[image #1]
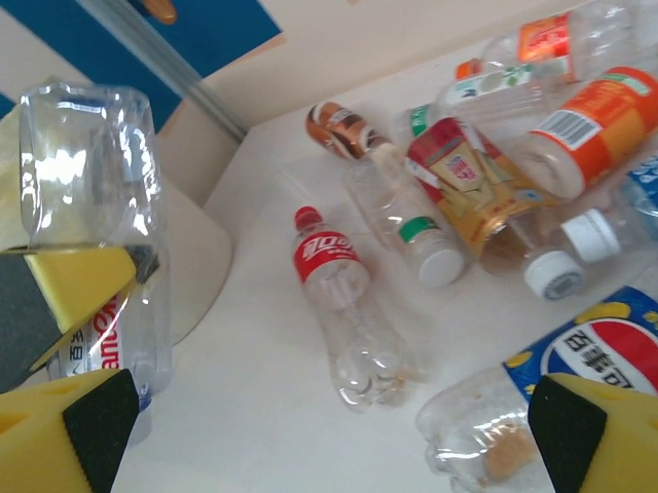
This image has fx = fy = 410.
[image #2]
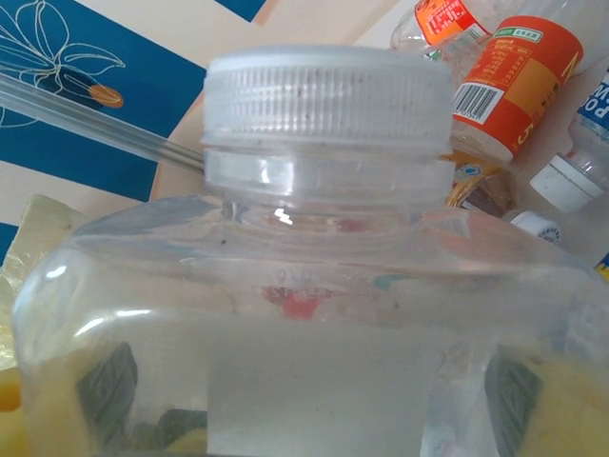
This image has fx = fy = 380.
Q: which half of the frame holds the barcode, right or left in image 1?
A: right
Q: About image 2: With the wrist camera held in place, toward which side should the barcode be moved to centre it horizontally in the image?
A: left
